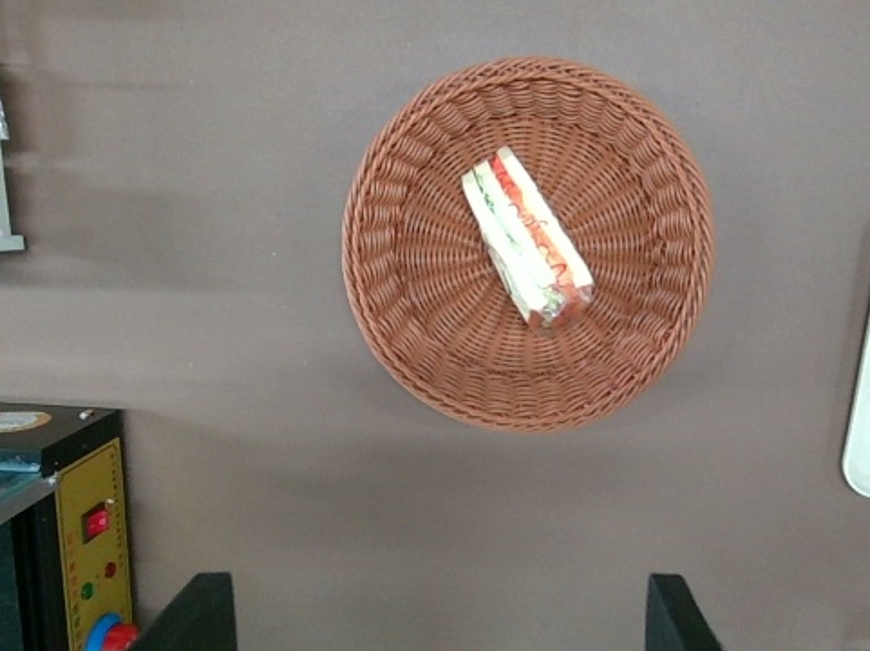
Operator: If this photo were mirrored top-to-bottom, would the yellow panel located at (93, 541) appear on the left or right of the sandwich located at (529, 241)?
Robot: left
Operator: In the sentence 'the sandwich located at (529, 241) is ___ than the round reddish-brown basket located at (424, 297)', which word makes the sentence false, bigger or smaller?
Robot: bigger
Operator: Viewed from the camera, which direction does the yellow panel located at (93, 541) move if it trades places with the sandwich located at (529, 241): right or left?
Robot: right
